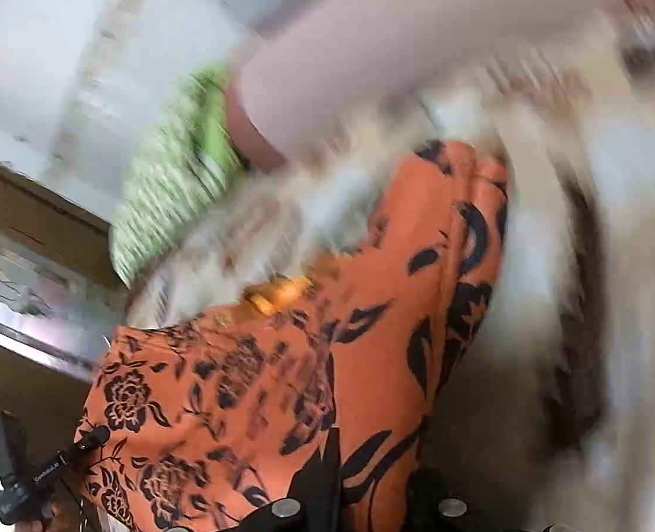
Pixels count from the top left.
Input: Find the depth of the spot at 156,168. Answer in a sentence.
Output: The spot at 156,168 is at a depth of 27.2 in.
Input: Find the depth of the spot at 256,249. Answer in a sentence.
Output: The spot at 256,249 is at a depth of 21.4 in.
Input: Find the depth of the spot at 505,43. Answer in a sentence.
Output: The spot at 505,43 is at a depth of 15.6 in.
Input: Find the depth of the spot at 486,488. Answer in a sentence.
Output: The spot at 486,488 is at a depth of 6.6 in.
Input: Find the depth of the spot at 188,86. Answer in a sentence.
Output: The spot at 188,86 is at a depth of 29.4 in.
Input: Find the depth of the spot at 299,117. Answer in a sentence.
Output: The spot at 299,117 is at a depth of 23.3 in.
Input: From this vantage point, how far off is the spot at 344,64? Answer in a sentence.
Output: The camera is separated from the spot at 344,64 by 19.9 in.
